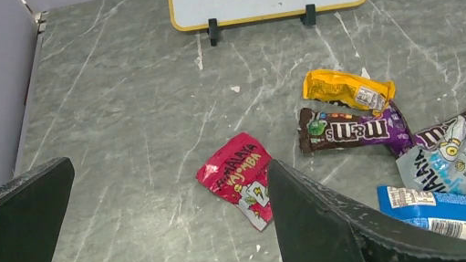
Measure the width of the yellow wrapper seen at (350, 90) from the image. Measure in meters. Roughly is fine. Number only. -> 0.04
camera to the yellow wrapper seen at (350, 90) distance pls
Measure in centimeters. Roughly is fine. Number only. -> 45
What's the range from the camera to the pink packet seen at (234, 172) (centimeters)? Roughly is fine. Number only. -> 44
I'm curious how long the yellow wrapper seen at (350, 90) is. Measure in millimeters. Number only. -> 107
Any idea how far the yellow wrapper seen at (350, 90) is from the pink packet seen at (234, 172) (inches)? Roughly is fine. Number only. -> 7
